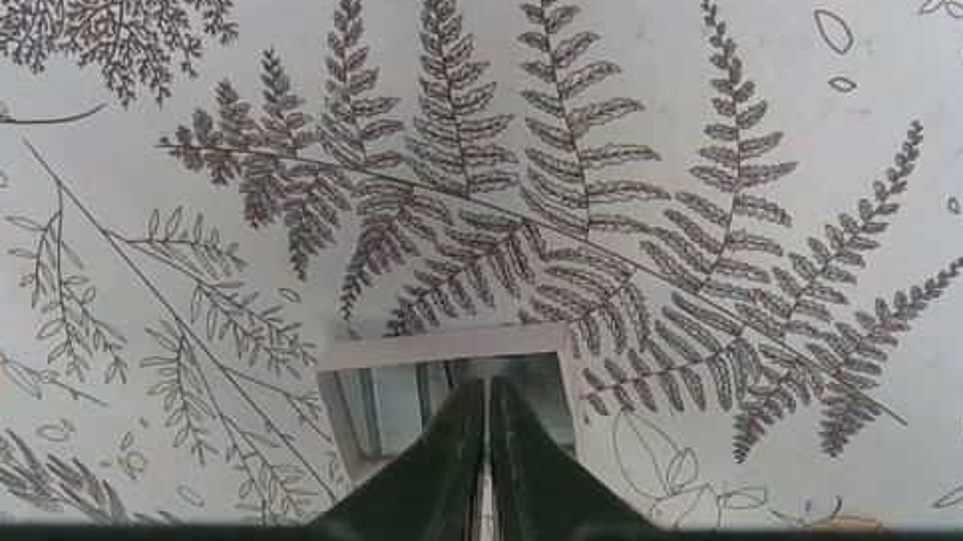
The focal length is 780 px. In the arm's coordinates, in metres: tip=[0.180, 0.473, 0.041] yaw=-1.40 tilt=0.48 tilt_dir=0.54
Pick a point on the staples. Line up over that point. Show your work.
Staples: at (390, 394)
Where the gripper would land: (505, 348)
Error right in the picture ≈ -0.027 m
Error up in the picture ≈ -0.015 m
Picture right, in the arm's axes = (cos(yaw), sin(yaw)) = (cos(-1.40), sin(-1.40)) = (0.170, -0.985)
Picture up, in the arm's axes = (-sin(yaw), cos(yaw)) = (0.985, 0.170)
Move = error right * picture right + error up * picture up = -0.027 * (0.170, -0.985) + (-0.015) * (0.985, 0.170) = (-0.019, 0.024) m
Goal = tip + move = (0.180, 0.473) + (-0.019, 0.024) = (0.161, 0.497) m
Length of the move = sqrt((-0.019)^2 + 0.024^2) = 0.031 m
Lined up before the move (within 0.02 m)? 0.031 >= 0.02, so no
